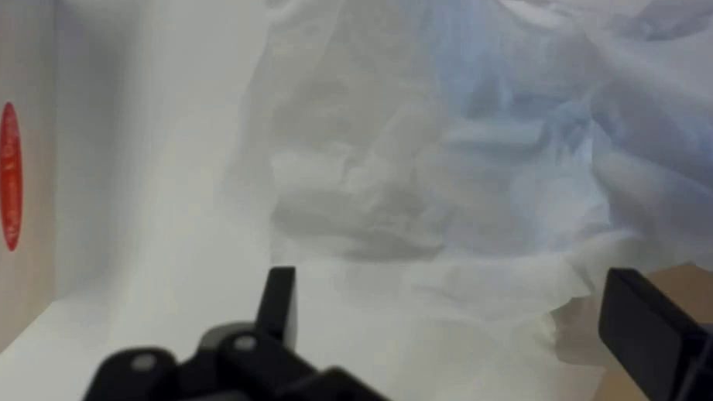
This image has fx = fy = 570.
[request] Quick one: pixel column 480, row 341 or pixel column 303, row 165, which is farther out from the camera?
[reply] pixel column 480, row 341
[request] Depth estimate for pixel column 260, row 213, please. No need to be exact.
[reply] 0.24 meters
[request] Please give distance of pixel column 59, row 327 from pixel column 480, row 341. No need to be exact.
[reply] 0.19 meters
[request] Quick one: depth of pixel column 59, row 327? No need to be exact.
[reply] 0.25 meters
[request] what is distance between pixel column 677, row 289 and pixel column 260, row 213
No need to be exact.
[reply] 0.17 meters
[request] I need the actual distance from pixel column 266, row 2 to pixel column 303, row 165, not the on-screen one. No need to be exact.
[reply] 0.06 meters
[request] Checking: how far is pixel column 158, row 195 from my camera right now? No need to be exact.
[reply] 0.24 meters
